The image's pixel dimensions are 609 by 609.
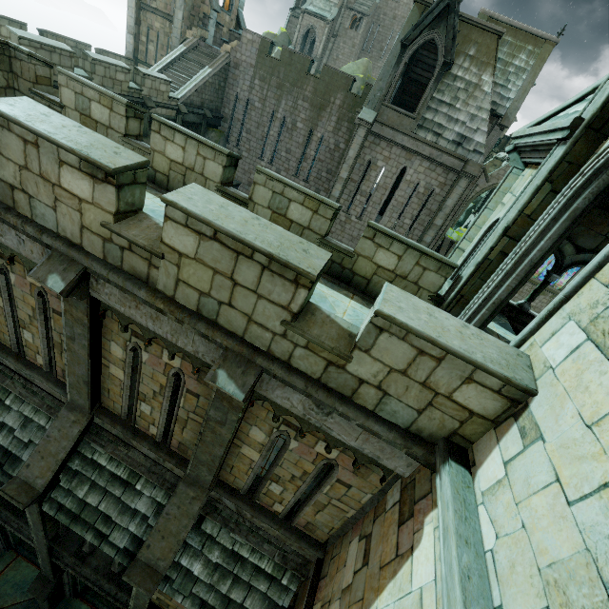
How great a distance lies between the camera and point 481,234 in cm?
780

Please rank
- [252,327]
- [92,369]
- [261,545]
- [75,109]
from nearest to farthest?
[252,327] < [92,369] < [261,545] < [75,109]

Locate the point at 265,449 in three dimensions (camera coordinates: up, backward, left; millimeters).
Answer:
(-2733, -5734, 744)

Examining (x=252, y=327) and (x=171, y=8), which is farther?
(x=171, y=8)

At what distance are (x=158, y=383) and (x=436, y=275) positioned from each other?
609 centimetres

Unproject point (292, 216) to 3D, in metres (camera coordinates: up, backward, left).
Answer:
(2.01, -6.96, 0.27)

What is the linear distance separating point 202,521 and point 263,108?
25.5 metres

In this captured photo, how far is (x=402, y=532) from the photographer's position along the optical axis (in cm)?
440

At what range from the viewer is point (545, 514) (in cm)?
257

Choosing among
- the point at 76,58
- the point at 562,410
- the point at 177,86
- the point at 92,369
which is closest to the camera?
the point at 562,410

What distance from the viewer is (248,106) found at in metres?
23.2

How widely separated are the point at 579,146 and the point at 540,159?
161 cm

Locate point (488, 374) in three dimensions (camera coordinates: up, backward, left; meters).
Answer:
(-0.79, -3.42, -2.07)

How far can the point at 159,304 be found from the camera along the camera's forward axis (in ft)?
14.7

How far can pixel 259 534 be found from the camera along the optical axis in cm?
692

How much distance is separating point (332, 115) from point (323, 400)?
2298cm

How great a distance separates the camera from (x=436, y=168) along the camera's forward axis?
714 inches

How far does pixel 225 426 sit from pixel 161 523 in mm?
3127

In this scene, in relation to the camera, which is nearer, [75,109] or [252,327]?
[252,327]

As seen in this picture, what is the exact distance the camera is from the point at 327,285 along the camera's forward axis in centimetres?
696

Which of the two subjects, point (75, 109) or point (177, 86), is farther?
point (177, 86)

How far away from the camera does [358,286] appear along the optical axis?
7172mm

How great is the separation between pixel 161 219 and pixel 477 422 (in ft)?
22.2
